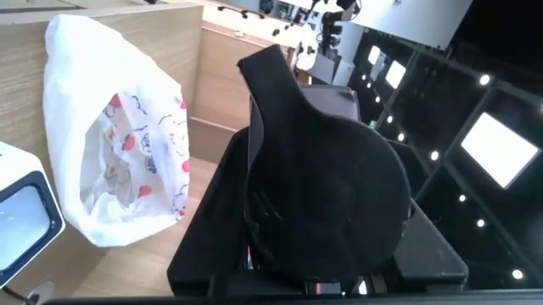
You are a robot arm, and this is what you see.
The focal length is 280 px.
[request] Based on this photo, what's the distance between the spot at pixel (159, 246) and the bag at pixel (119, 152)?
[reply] 238mm
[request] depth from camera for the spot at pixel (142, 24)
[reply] 457mm
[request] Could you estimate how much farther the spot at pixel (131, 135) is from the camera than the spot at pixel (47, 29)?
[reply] 195mm
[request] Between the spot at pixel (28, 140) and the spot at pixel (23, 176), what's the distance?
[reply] 98mm
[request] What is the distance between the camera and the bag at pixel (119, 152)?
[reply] 504mm
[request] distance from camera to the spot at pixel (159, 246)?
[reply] 612mm
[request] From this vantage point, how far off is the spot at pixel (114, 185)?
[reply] 511mm
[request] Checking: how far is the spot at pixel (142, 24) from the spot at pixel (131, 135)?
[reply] 190mm
